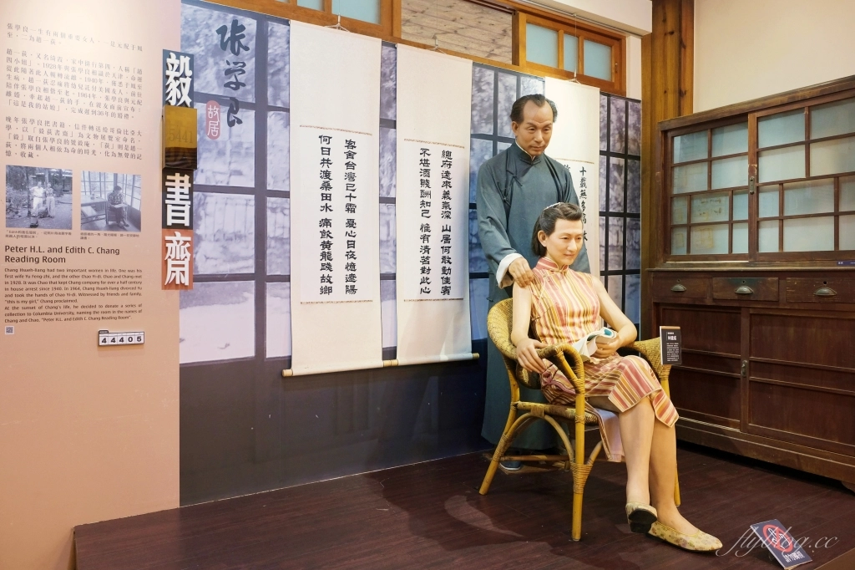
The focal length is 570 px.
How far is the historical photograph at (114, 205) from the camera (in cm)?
196.7
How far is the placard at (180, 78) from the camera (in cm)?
206.5
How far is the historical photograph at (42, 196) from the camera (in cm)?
186.2
